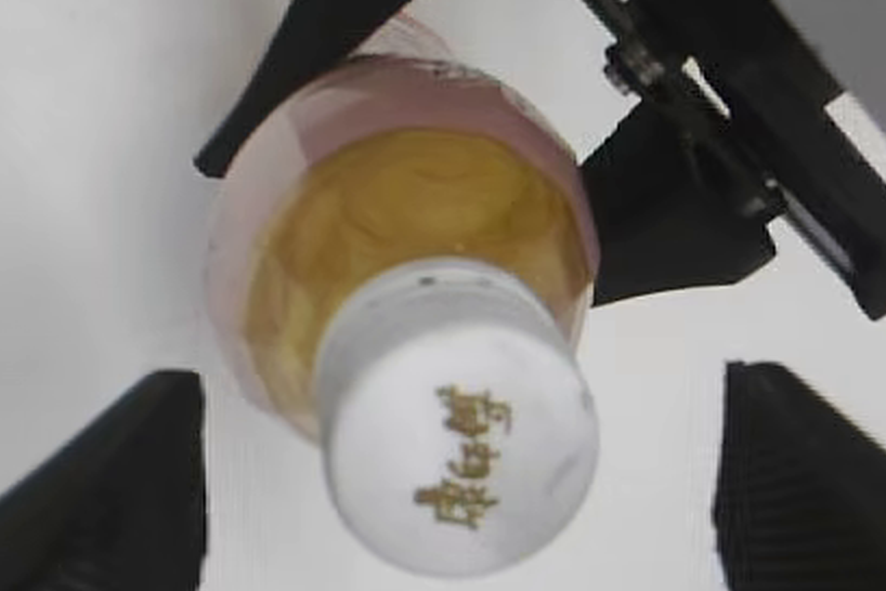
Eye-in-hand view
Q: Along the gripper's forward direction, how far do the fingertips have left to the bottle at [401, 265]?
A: 2.3 cm
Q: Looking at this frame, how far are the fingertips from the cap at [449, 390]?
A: 1.1 cm
